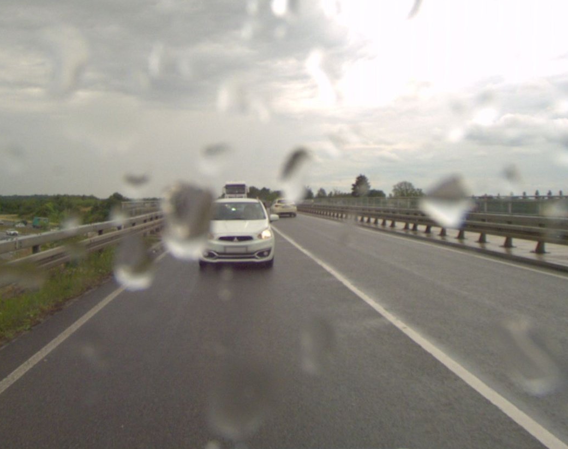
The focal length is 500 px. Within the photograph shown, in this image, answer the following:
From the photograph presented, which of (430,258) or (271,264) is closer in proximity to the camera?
(271,264)

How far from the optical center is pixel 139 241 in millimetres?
16368

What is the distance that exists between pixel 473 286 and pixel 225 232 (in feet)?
15.7

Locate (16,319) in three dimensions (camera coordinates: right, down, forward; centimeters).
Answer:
(-356, 125, 628)

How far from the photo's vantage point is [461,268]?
37.1ft

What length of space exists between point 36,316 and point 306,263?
6910 millimetres

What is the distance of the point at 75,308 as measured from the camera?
741 centimetres

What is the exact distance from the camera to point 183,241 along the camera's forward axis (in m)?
18.1

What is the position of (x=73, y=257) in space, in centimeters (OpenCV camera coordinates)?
(-395, 61, 890)

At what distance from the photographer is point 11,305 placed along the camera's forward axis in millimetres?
7840

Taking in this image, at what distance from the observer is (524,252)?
518 inches

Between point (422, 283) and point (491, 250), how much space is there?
209 inches

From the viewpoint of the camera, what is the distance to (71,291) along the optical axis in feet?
27.6

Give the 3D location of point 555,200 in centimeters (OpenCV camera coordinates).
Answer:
(848, -81, 1677)

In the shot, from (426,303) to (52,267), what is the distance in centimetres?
592

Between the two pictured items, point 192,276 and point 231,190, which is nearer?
point 192,276

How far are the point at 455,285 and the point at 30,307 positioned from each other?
23.0ft

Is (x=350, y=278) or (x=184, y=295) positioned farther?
(x=350, y=278)

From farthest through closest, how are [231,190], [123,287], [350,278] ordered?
[231,190] → [350,278] → [123,287]

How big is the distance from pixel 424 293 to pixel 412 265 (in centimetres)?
331

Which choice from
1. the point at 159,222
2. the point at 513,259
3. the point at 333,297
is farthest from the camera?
the point at 159,222

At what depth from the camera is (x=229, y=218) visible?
13284mm

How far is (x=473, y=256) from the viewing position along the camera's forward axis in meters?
13.3
